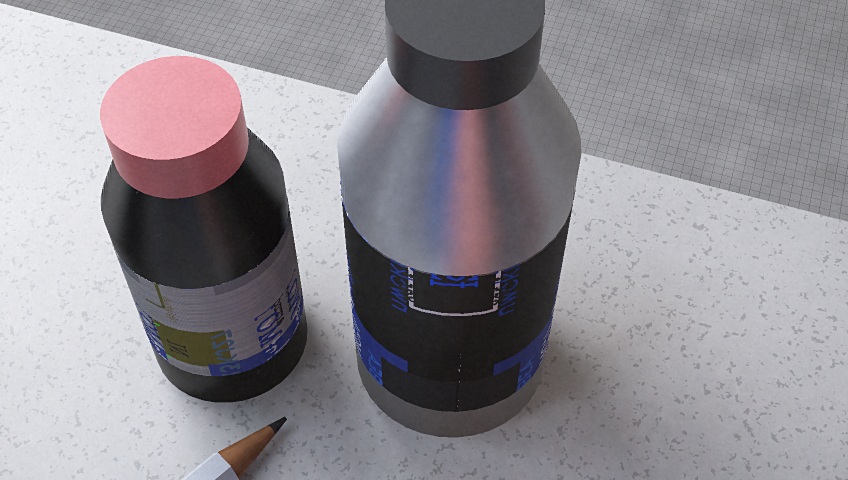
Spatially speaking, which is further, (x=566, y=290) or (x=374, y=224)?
(x=566, y=290)

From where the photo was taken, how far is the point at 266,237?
0.855 ft

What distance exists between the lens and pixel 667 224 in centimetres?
34.2

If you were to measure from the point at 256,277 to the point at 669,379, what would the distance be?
0.392ft

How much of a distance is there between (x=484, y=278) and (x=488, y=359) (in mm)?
36

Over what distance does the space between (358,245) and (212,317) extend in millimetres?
46

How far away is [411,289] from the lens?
9.67 inches

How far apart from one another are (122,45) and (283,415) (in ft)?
0.51

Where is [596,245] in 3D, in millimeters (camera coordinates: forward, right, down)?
(337, 51, 2)

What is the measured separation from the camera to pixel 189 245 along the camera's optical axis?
0.25 m

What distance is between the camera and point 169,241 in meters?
0.25

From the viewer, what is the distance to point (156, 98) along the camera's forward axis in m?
0.24

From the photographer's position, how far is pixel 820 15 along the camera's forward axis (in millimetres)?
1325

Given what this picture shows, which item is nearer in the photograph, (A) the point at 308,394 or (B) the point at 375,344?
(B) the point at 375,344

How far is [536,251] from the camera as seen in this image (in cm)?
24.1

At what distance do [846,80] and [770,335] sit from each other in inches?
40.85

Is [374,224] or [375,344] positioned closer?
[374,224]

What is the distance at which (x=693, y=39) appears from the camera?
1.30 m

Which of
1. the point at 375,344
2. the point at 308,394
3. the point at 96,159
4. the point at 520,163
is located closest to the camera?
the point at 520,163

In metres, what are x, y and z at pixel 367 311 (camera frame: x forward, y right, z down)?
(0.269, -0.013, 0.017)

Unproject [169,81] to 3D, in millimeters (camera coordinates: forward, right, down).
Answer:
(246, -55, -35)

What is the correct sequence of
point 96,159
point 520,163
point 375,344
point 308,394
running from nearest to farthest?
point 520,163 → point 375,344 → point 308,394 → point 96,159

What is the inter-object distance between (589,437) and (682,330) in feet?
0.14
